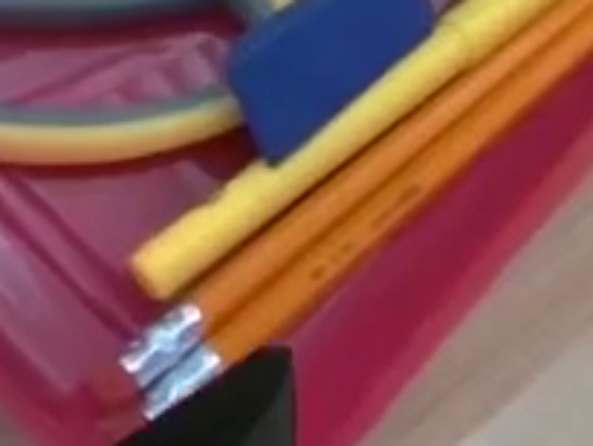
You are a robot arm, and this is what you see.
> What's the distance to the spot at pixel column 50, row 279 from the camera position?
15.7 centimeters.
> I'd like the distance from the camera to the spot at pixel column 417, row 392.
17.0 centimeters.
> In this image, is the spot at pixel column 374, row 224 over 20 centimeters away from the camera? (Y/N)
N.
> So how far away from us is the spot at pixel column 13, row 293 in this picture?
15.5 centimeters.
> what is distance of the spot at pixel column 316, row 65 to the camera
16.1 centimeters.
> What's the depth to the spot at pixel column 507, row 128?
18.0 centimeters.
